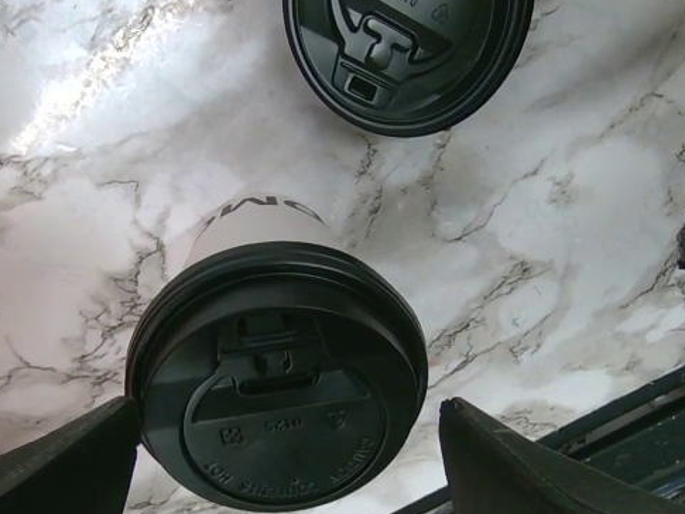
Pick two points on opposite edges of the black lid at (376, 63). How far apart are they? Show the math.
Real span: about 8.2 cm
Opposite edges: (298, 63), (513, 63)
Apparent span = 513 - 298 = 215 px
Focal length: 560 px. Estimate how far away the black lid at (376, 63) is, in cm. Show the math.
Distance from the camera = focal length * real span / apparent span = 560 * 8.2 / 215 = 21.4 cm
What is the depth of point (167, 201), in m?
0.24
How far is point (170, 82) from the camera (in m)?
0.22
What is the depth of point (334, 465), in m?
0.16
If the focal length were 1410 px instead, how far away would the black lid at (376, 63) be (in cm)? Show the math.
Distance from the camera = focal length * real span / apparent span = 1410 * 8.2 / 215 = 53.8 cm
